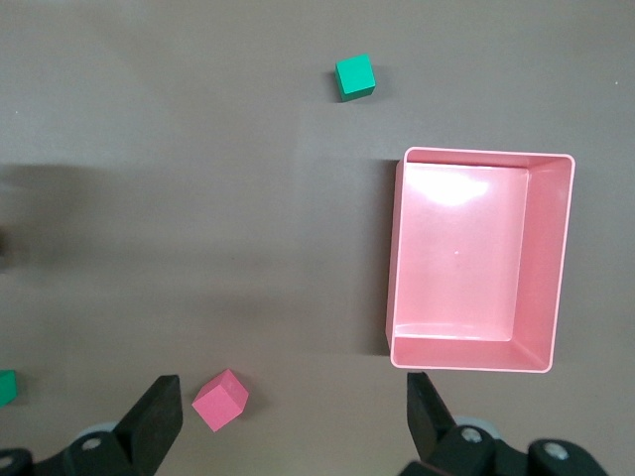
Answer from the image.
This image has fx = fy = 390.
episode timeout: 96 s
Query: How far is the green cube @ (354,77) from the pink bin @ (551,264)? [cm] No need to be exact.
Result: 41 cm.
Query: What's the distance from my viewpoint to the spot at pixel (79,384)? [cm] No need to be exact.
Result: 67 cm.
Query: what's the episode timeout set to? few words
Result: 96 s
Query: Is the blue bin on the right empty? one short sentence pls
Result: The bin is pink, not blue, and it's empty.
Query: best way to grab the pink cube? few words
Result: Align jaws with two opposite faces
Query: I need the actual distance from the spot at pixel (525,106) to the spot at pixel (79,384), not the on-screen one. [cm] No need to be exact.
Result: 90 cm.
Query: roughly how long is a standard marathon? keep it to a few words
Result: About 42.2 km
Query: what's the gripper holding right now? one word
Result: Nothing
